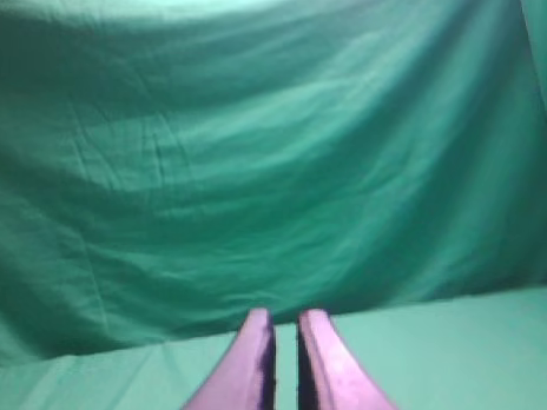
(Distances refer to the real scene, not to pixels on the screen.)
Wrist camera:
The distance separating point <197, 315> and point <382, 97> is roughly 373 mm.
Depth comparison of point <197, 315> and point <382, 97>: the farther is point <197, 315>.
The depth at point <521, 52> is 644 mm.
The camera sees point <284, 209> at a depth of 707 mm.
Measured in 3D, the distance from point <439, 329> to point <521, 52> is 326 mm.
Seen from the camera, point <439, 329> lies at a depth of 657 mm.
Going straight from point <284, 209> to point <262, 145> covers 85 mm.
